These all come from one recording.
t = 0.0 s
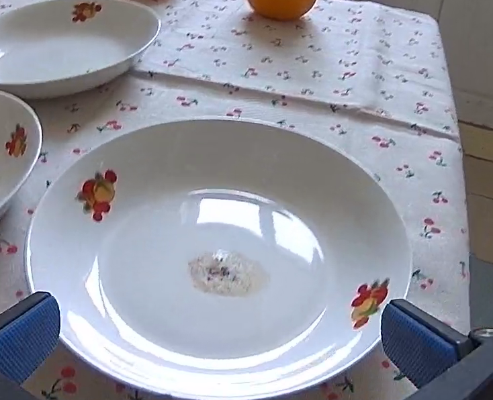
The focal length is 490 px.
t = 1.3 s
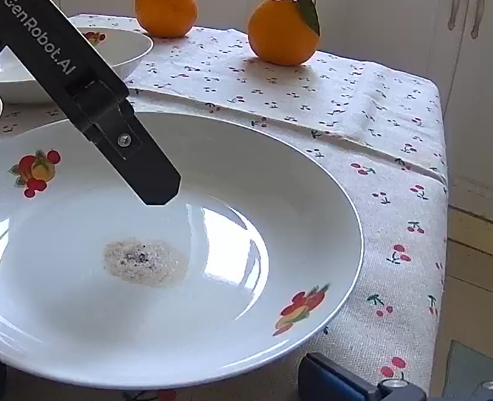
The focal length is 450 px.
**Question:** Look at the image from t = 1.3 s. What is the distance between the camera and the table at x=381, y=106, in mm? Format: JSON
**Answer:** {"result_mm": 433}

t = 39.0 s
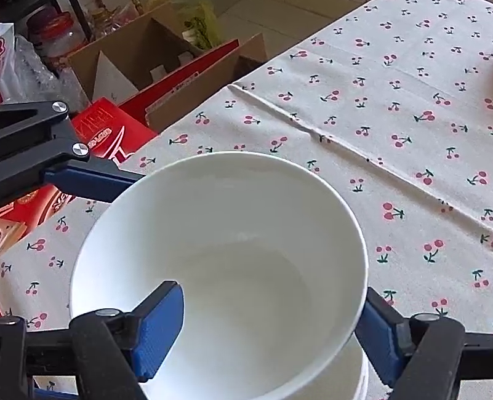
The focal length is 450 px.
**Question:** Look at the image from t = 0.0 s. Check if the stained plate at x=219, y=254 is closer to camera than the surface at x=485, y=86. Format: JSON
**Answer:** {"result": true}

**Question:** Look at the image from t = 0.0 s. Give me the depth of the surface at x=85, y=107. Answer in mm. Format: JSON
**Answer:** {"result_mm": 367}

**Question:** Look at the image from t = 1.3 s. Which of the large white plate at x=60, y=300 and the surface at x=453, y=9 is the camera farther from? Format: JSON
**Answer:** {"result": "surface at x=453, y=9"}

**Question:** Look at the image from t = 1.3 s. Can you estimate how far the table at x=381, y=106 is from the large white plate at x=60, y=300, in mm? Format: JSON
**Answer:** {"result_mm": 372}

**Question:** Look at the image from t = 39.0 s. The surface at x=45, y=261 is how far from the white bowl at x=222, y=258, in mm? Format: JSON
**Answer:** {"result_mm": 230}

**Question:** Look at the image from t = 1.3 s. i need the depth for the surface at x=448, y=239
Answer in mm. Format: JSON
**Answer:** {"result_mm": 1233}

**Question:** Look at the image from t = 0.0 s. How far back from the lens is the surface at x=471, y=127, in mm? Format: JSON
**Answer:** {"result_mm": 1269}

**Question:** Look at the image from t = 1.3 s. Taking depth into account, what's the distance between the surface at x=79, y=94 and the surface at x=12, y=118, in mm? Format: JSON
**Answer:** {"result_mm": 220}

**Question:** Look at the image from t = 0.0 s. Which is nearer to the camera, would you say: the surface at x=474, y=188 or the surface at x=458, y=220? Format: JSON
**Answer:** {"result": "surface at x=458, y=220"}

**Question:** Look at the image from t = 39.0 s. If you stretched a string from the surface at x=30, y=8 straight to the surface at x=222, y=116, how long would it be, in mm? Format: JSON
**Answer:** {"result_mm": 1147}

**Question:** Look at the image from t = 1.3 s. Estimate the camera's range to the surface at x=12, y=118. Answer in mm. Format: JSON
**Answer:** {"result_mm": 317}

